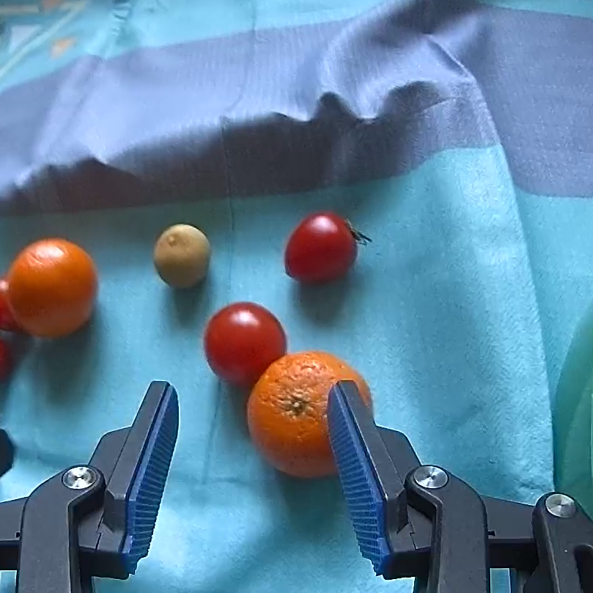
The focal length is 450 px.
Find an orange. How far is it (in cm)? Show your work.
Location: (288, 400)
Edges: (274, 465), (333, 356)
Apparent size = sqrt((333 - 274)**2 + (465 - 356)**2) = 124 px
Real size ~ 4.0 cm
Distance from the camera = focal length * real size / apparent size = 450 * 4.0 / 124 = 14.5 cm
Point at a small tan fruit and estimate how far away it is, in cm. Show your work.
Location: (182, 251)
Edges: (175, 287), (187, 224)
Apparent size = sqrt((187 - 175)**2 + (287 - 224)**2) = 64 px
Real size ~ 2.8 cm
Distance from the camera = focal length * real size / apparent size = 450 * 2.8 / 64 = 19.7 cm
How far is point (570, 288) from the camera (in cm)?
15.8
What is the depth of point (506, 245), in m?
0.14
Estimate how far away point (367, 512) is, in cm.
7.6
